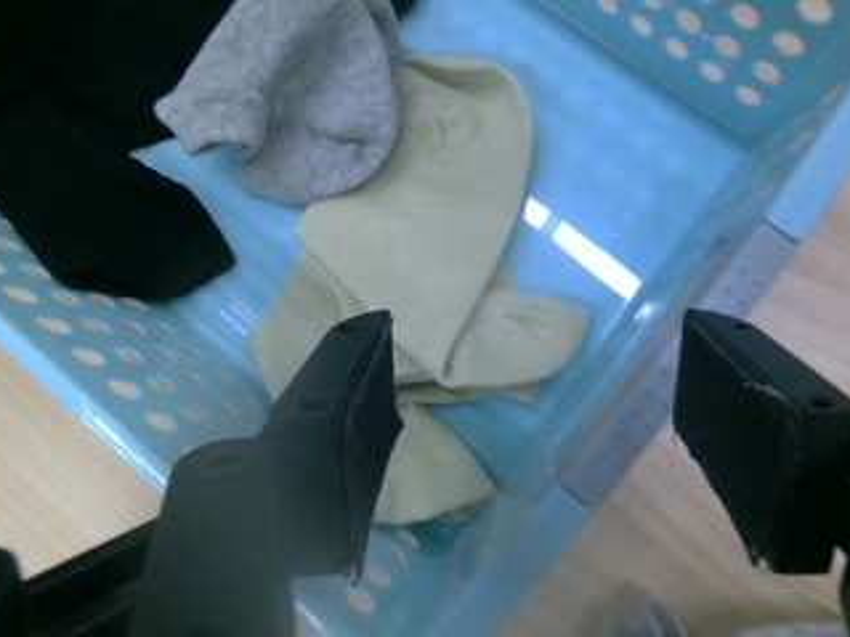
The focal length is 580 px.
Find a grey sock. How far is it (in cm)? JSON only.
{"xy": [285, 91], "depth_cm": 21.1}
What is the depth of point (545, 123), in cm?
22.6
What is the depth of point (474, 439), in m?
0.217
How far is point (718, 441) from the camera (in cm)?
8.7
